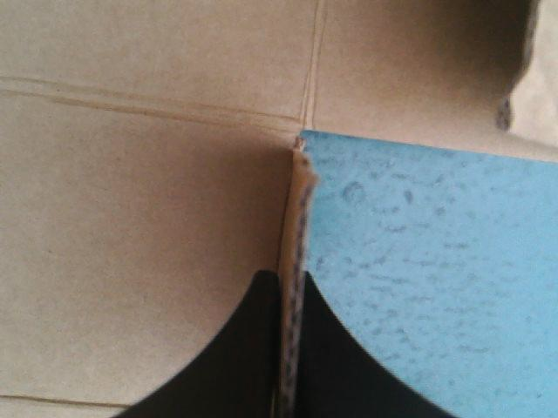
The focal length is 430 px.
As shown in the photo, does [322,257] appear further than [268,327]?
Yes

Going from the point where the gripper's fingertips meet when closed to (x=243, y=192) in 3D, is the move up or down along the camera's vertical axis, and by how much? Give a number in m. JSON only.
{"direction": "up", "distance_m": 0.031}

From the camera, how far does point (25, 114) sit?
148 millimetres

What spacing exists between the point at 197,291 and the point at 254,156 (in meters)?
0.06

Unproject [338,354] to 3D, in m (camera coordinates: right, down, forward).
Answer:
(0.011, 0.030, 0.078)

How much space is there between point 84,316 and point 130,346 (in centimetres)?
2.1

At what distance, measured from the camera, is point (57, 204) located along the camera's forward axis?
15.4 cm

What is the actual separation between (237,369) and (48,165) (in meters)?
0.11

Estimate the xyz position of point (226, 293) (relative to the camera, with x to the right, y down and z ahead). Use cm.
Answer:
(-2.0, 4.1, 16.8)

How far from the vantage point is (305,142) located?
16.1cm

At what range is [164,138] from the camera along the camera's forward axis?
6.10 inches

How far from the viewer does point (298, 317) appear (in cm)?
9.2

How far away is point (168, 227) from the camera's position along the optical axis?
0.527 ft

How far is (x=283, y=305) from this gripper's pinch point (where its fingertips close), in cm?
1.8

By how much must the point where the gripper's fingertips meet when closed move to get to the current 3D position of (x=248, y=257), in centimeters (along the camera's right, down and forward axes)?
(-1.3, -0.5, 4.5)

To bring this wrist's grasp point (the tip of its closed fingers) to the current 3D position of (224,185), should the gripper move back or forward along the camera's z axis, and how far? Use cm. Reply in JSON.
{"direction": "forward", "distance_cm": 3.9}

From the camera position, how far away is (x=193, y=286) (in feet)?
0.55

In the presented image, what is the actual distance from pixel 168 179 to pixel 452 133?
0.11 meters

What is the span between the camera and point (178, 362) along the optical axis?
171 millimetres

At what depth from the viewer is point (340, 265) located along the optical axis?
0.560 feet

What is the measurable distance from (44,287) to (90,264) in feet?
0.06

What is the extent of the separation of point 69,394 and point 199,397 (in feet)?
0.43

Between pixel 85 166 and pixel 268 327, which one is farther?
pixel 85 166

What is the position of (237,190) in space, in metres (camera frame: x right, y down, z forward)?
(-0.015, 0.001, 0.162)
